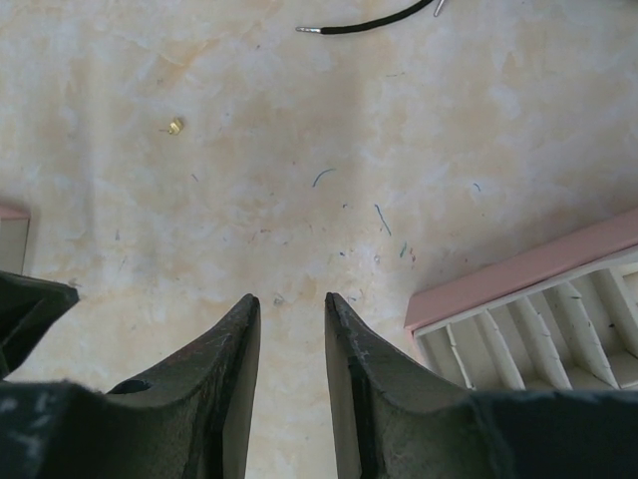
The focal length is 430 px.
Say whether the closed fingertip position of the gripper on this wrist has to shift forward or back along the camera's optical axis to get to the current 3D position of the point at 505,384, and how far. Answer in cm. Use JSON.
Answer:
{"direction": "forward", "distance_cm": 10.2}

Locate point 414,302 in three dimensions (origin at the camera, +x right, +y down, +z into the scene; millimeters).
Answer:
(62, 42, 285)

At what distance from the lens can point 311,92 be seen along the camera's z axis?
0.31m

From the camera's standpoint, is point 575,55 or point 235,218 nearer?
point 575,55

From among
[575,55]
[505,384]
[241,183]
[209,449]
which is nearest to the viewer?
[209,449]

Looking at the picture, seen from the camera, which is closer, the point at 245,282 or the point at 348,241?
the point at 348,241

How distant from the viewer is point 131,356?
37.4 cm

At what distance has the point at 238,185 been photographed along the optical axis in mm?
334

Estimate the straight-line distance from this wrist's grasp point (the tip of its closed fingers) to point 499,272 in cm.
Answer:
16.3

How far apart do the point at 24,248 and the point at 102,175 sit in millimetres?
114

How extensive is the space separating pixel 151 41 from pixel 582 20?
307 millimetres

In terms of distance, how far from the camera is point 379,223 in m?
0.31

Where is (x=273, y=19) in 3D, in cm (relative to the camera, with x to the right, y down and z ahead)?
(-3.4, -16.2, 31.5)

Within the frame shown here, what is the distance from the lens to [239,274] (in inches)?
13.42

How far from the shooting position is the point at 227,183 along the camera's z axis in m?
0.34

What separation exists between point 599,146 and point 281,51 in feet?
0.73

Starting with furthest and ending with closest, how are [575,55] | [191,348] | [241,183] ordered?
[241,183]
[575,55]
[191,348]

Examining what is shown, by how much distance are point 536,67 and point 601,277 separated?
0.14m

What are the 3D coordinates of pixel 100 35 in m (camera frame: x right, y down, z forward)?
(-0.183, -0.171, 0.352)

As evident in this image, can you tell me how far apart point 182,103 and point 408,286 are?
0.738 ft

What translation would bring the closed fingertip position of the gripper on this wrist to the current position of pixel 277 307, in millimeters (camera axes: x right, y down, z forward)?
(-23, 32, 187)

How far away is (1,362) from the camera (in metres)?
0.24

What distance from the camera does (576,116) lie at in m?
0.28

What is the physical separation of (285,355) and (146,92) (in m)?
0.24

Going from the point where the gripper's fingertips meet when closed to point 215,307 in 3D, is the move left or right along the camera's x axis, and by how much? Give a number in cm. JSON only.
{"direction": "left", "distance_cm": 7.5}

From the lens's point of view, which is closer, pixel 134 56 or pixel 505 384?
pixel 505 384

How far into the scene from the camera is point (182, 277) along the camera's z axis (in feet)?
1.16
